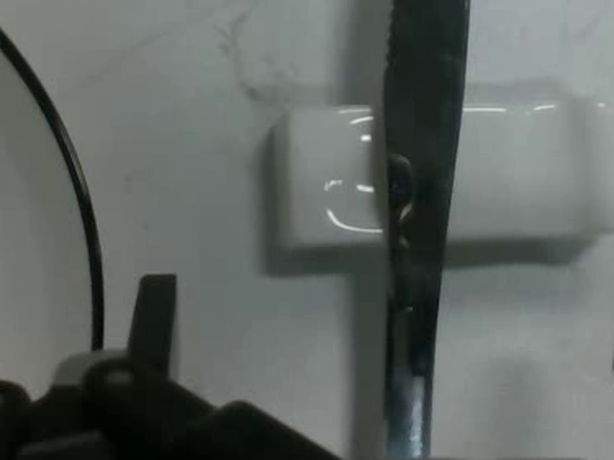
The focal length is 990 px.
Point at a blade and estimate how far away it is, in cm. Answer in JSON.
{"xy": [424, 82], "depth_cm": 22.4}
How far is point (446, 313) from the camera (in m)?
0.221
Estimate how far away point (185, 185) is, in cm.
22.5
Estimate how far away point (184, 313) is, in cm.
21.9
